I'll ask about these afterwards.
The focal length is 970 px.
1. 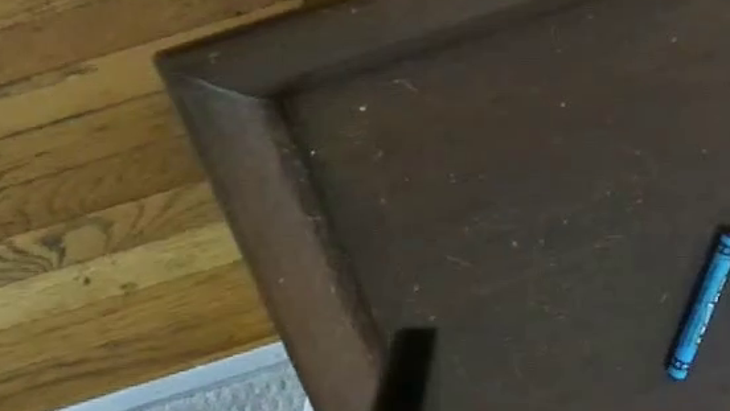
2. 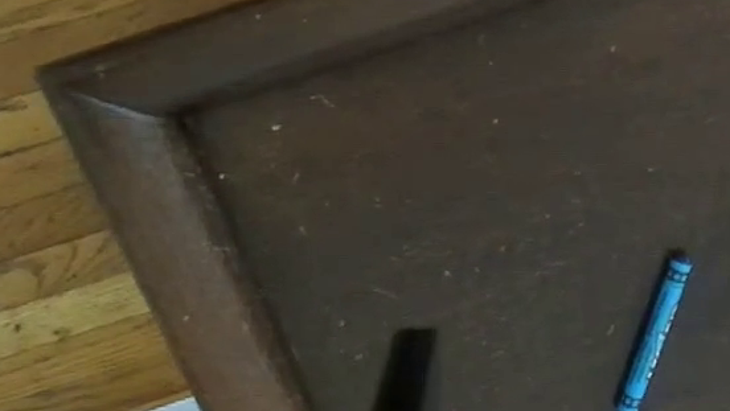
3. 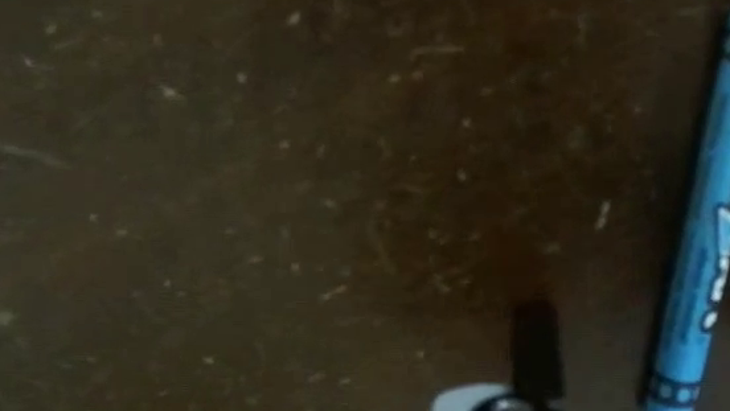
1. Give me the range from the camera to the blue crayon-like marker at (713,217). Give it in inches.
6.1 inches
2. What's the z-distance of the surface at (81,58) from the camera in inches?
6.5 inches
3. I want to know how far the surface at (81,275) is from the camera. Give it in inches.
6.9 inches
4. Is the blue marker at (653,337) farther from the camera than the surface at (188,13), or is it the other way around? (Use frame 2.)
the surface at (188,13)
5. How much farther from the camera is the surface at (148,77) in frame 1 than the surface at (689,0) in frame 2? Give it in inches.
29.2 inches
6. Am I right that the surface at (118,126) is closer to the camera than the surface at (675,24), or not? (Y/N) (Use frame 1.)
N
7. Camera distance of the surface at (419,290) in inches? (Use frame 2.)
15.3 inches
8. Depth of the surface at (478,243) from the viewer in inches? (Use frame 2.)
15.0 inches
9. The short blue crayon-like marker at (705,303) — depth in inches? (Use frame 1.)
16.4 inches
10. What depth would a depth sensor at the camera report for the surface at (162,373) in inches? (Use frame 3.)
7.1 inches
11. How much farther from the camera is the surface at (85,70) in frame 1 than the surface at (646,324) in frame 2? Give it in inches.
27.6 inches
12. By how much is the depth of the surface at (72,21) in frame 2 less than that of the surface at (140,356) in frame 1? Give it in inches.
7.9 inches
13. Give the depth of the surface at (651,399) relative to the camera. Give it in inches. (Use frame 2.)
16.0 inches
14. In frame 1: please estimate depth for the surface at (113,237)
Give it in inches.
46.0 inches
